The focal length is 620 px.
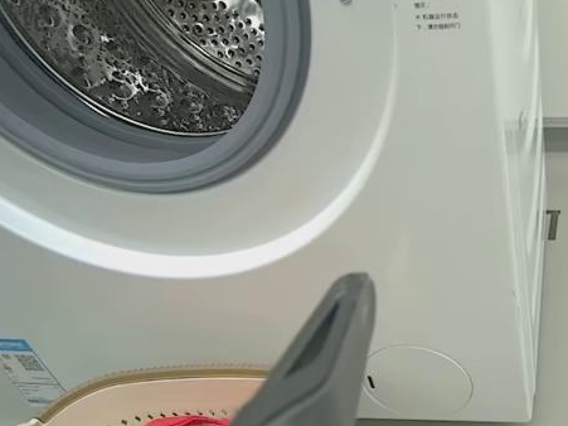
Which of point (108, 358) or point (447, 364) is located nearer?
point (447, 364)

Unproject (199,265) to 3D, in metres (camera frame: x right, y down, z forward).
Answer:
(-0.070, 0.046, 0.587)

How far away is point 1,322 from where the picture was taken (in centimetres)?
71.9

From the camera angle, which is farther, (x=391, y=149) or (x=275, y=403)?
(x=391, y=149)

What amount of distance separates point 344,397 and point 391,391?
1.741ft

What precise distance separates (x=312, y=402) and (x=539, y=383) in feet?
2.099

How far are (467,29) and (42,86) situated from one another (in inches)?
15.71

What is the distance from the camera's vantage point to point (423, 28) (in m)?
0.396

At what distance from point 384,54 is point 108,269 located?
1.067 ft

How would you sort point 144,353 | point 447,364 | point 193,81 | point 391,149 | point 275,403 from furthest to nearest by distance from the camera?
point 193,81
point 144,353
point 447,364
point 391,149
point 275,403

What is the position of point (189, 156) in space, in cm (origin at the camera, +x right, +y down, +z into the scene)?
(-7.0, -4.3, 53.9)

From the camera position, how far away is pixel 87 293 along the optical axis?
643mm

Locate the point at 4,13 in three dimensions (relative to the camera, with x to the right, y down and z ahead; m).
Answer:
(-0.230, -0.168, 0.638)

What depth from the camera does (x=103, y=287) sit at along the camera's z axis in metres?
0.631

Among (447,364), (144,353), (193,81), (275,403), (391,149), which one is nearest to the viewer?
(275,403)

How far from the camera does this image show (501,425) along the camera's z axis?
0.607 meters

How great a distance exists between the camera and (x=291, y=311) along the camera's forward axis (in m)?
0.570

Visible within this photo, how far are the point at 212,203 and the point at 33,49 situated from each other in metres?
0.229

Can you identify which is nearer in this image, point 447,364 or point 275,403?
point 275,403

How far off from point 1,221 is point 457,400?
1.434ft

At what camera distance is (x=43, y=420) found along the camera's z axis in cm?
60.0

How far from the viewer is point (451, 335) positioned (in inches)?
20.83

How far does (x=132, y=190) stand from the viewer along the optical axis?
0.579m
